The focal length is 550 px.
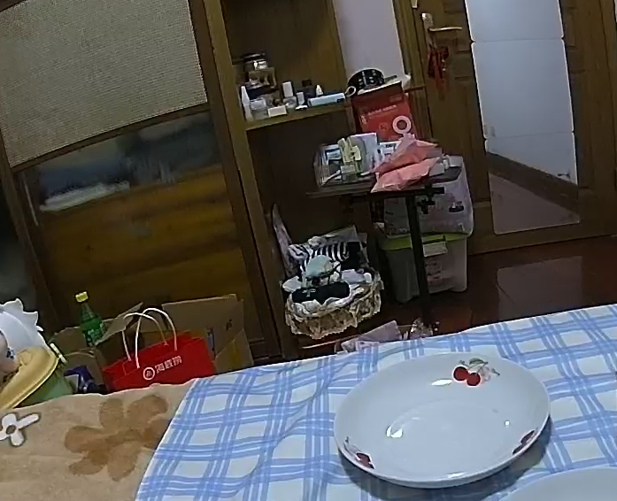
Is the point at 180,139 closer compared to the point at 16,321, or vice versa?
the point at 16,321

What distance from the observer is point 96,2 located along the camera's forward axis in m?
1.352

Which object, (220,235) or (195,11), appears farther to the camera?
(220,235)

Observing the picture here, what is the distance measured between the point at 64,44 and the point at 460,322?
1.449 m

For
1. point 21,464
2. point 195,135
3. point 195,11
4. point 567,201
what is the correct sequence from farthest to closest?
point 567,201, point 195,135, point 195,11, point 21,464

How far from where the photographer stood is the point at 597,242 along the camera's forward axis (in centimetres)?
214.2

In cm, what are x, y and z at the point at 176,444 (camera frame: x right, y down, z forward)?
(-13.5, 18.8, 50.9)

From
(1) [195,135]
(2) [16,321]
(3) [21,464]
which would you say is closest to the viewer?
(3) [21,464]

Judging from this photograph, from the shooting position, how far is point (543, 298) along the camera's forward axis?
172.1 cm

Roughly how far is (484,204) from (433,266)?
54.1 cm

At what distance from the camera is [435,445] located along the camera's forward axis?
0.427 meters

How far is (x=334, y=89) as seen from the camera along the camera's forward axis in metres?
1.664

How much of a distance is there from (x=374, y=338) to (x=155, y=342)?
21.73 inches

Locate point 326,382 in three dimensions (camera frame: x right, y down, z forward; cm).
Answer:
(1.8, 13.9, 56.5)

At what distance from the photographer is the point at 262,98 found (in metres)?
1.540

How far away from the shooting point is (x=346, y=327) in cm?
145.2

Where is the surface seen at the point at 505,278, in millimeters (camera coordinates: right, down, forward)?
(731, 89, 1940)

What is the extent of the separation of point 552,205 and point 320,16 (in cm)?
128.8

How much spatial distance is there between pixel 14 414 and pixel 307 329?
2.982ft

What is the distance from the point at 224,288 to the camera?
1602mm

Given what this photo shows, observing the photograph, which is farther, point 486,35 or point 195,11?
point 486,35

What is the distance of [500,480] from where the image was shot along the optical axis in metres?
0.367

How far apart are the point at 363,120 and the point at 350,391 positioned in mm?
1510
